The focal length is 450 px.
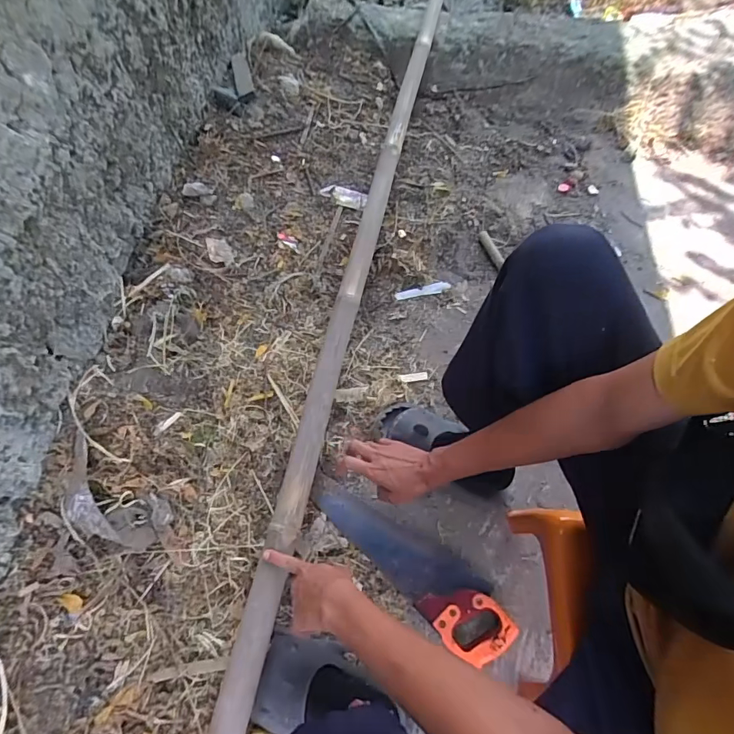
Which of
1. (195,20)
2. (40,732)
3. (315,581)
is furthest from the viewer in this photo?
(195,20)

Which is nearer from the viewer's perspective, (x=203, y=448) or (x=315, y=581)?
(x=315, y=581)

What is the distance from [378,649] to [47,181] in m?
0.809

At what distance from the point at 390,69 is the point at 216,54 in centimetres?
54.4

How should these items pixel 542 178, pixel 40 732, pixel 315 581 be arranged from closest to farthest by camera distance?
pixel 315 581
pixel 40 732
pixel 542 178

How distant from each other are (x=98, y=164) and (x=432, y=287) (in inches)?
29.97

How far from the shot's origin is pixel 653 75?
149.7 cm

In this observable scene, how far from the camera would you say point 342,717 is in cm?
58.8

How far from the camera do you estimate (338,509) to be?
876 mm

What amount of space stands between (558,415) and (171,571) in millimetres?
706

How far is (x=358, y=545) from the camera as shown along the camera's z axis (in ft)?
2.802

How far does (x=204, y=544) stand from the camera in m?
0.788

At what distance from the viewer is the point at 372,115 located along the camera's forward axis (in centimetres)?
137.8

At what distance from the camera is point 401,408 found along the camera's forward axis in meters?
0.962

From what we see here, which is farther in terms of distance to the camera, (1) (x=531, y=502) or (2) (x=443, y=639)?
(1) (x=531, y=502)

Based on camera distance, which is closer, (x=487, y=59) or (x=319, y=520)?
(x=319, y=520)

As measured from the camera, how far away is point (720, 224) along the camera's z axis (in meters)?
1.345

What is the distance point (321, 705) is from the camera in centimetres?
69.0

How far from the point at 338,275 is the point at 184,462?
1.837ft

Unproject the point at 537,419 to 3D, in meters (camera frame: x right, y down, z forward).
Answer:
(0.193, 0.060, 0.508)

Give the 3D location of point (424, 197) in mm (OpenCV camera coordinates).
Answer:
(163, -482, 1273)

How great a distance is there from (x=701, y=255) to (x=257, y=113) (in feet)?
4.297

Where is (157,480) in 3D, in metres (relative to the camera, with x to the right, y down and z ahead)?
(-0.371, 0.201, 0.793)
